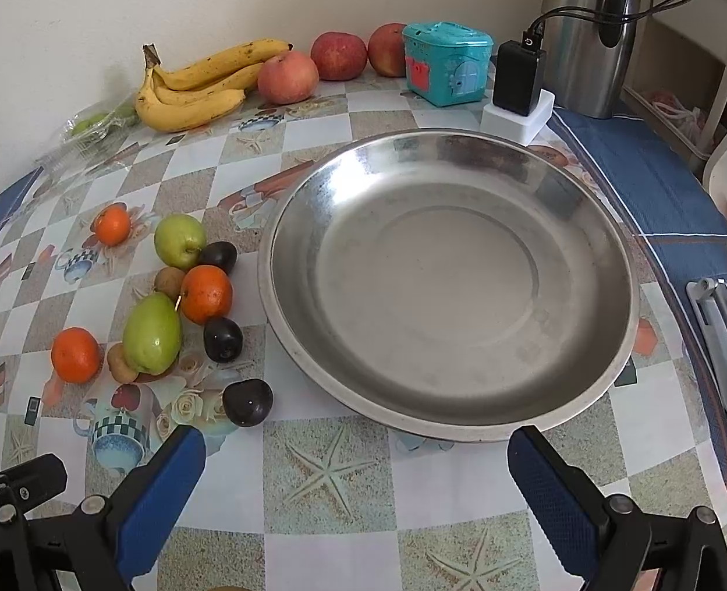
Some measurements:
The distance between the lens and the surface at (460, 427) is 5.4 inches.
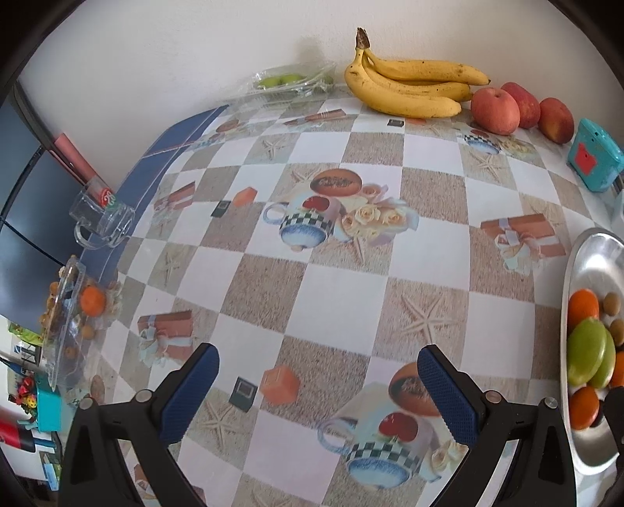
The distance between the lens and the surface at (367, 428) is 5.3 inches.
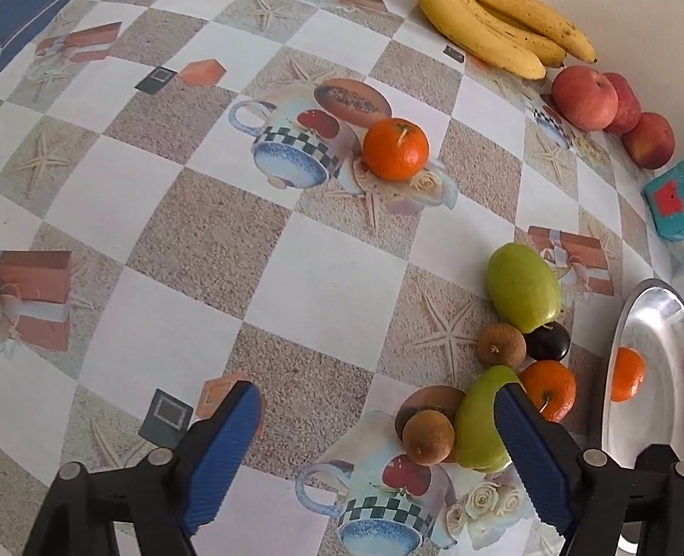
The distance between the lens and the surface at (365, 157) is 7.3 inches.
